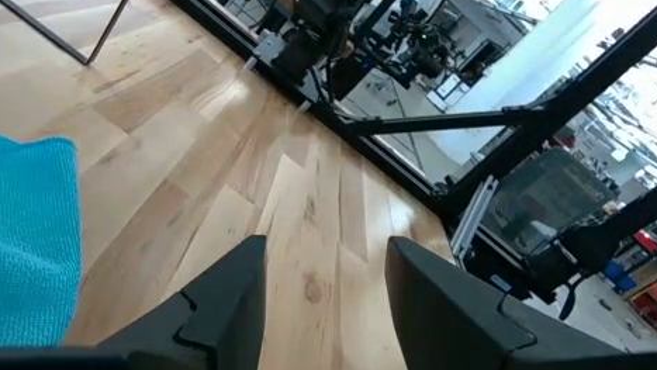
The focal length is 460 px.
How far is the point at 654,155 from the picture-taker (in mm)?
3923

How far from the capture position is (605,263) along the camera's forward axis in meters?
0.82

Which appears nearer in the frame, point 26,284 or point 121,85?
point 26,284

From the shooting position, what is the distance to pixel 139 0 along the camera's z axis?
0.60 m

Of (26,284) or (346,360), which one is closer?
(26,284)

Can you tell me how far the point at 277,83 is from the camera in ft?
2.41

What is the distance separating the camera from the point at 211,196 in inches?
15.01

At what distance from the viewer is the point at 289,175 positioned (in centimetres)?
52.2

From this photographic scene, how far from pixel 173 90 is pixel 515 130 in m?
0.56

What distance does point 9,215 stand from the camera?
0.722 feet

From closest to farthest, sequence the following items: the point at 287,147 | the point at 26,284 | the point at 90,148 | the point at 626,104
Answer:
the point at 26,284 → the point at 90,148 → the point at 287,147 → the point at 626,104

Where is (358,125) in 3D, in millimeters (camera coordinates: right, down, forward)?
(48, -100, 773)

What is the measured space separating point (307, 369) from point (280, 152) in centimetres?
29.8

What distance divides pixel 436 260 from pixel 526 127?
2.404 feet

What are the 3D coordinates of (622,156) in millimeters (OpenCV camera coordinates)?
(2484, -241, 4041)

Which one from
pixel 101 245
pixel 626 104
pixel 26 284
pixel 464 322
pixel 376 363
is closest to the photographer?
pixel 464 322

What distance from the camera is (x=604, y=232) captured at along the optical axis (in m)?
0.81

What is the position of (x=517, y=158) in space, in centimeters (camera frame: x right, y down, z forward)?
(30.8, -4.4, 77.5)

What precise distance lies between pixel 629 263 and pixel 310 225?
15.700 ft

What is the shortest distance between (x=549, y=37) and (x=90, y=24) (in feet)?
13.39

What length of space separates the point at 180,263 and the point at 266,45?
53.4 cm

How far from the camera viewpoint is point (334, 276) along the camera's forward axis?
0.43 meters

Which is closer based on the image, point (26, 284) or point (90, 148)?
point (26, 284)
